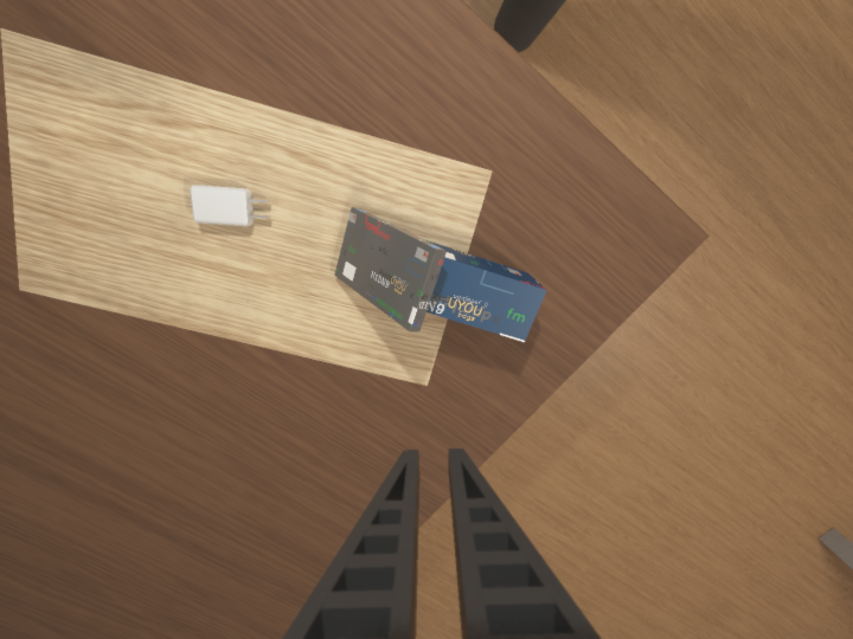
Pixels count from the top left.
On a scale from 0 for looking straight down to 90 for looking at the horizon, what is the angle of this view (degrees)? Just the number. 19
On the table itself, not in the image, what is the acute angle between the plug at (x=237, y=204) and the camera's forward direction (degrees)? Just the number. 85
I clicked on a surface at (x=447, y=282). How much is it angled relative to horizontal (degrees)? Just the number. 0
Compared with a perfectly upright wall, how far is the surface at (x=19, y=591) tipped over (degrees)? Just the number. 90
